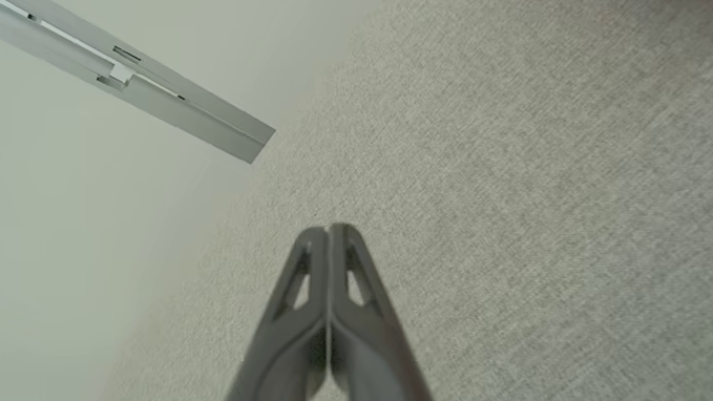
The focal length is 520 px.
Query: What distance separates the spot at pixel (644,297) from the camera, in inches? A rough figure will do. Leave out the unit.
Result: 6
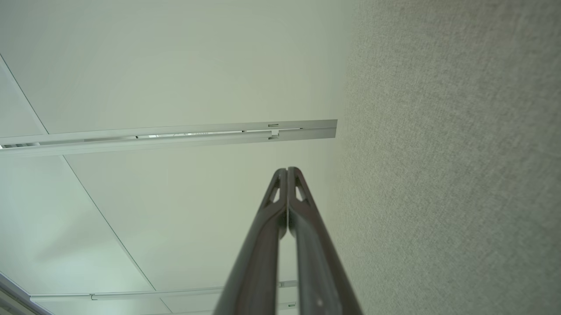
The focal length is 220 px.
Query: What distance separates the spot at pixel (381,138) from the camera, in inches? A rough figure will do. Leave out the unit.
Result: 9
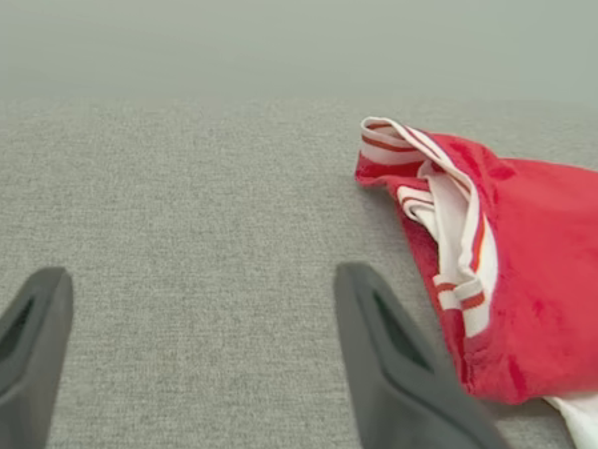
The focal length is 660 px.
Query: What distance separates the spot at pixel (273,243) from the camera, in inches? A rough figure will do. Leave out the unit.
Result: 12
